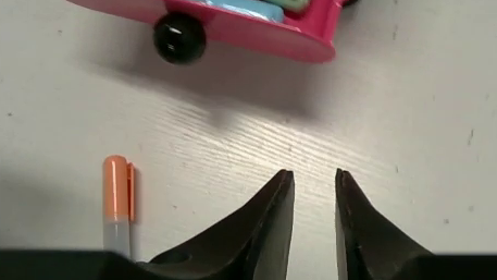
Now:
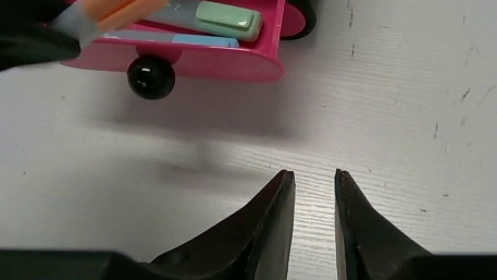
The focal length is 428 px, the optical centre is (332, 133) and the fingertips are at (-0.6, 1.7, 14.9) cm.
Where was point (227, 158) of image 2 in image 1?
[244, 132]
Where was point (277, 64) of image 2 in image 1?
[329, 49]
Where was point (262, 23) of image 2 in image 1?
out of view
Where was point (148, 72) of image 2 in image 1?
[178, 34]
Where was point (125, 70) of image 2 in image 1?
[149, 24]
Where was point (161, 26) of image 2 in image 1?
out of view
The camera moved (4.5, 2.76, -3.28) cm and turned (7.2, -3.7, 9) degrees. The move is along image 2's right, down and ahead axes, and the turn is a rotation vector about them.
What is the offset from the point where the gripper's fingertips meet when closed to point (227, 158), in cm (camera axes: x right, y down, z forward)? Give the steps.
Same point in image 1: (244, 132)
Lens distortion: small
With the camera's turn undone = (244, 132) rotated by (-7.2, 3.7, -9) degrees = (277, 197)
Shift in x = 277 - 227 = 50 px
Pixels from centre = 277 - 332 = -55 px
Depth = (focal length · move right - pixels from centre · move ahead) / shift = (428 · 4.5 - (-55) · (-3.28)) / 50 = (1926 - 180.4) / 50 = 1745.6 / 50 = 34.9 cm
Right of the camera = (x - centre x) · depth / focal length = (227 - 332) · 34.9 / 428 = -8.6 cm
Down from the camera = (y - centre y) · depth / focal length = (158 - 133) · 34.9 / 428 = 2.0 cm
Offset = (right, down, depth) - fingertips = (-8.6, 2.0, 34.9) - (-0.6, 1.7, 14.9) = (-8.0, 0.3, 20.0) cm
If I closed now, would that point be between the fingertips? no
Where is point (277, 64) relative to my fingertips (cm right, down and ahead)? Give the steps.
Same point in image 1: (329, 49)
Lens distortion: small
With the camera's turn undone = (329, 49) rotated by (-7.2, 3.7, -9) degrees = (348, 103)
Shift in x = 348 - 277 = 71 px
Pixels from centre = 348 - 332 = 16 px
Depth = (focal length · move right - pixels from centre · move ahead) / shift = (428 · 4.5 - 16 · (-3.28)) / 71 = (1926 - (-52.48)) / 71 = 1978.48 / 71 = 27.9 cm
Right of the camera = (x - centre x) · depth / focal length = (277 - 332) · 27.9 / 428 = -3.6 cm
Down from the camera = (y - centre y) · depth / focal length = (64 - 133) · 27.9 / 428 = -4.5 cm
Offset = (right, down, depth) - fingertips = (-3.6, -4.5, 27.9) - (-0.6, 1.7, 14.9) = (-3.0, -6.2, 13.0) cm
If I closed now, would that point be between the fingertips? no
